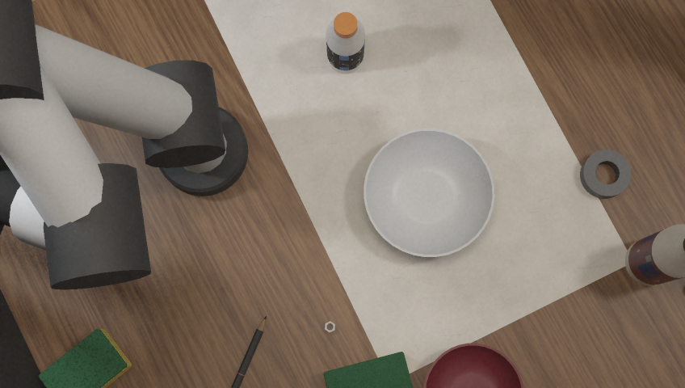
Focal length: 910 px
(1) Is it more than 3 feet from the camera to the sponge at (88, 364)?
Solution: Yes
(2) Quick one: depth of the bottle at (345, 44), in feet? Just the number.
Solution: 3.8
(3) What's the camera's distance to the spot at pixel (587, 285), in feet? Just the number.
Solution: 3.9
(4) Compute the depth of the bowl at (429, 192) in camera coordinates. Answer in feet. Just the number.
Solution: 4.0
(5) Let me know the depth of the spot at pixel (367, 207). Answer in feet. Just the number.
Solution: 3.8
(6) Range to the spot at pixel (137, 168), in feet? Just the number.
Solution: 4.0
